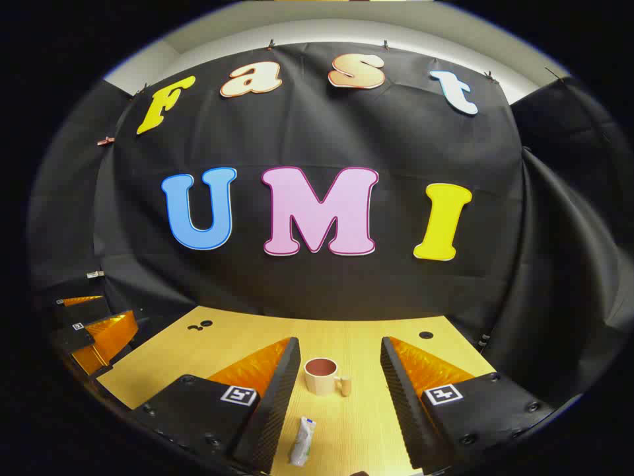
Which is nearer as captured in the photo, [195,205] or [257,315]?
[195,205]

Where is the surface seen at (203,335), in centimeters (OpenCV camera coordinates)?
(-41.8, 38.5, 60.2)

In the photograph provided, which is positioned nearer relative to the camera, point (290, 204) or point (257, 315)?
point (290, 204)

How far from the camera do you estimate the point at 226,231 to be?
649 mm

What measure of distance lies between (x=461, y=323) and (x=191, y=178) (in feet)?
4.066

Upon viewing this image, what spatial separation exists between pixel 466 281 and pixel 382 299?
34.0 cm

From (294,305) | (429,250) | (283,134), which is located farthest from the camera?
(294,305)

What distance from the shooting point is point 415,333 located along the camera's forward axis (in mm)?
618

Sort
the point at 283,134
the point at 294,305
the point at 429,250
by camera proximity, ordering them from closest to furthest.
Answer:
the point at 283,134 → the point at 429,250 → the point at 294,305

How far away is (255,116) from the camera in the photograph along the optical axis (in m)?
0.479

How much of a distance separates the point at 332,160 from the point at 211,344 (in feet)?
2.455

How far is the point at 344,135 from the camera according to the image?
492mm

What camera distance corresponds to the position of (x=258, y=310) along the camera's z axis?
0.768 m

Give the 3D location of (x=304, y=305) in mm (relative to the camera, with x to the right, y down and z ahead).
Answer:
(-48, 278, 736)

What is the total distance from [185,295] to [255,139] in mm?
710

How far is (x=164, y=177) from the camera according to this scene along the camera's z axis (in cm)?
58.5

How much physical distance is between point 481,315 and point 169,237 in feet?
4.425

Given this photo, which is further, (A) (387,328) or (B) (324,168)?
(A) (387,328)

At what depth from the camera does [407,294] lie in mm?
680

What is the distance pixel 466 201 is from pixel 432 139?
24.5 cm

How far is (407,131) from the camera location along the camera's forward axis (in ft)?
1.528

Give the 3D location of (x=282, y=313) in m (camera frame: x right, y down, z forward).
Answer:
(-0.139, 0.328, 0.763)

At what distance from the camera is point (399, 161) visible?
51.8 cm
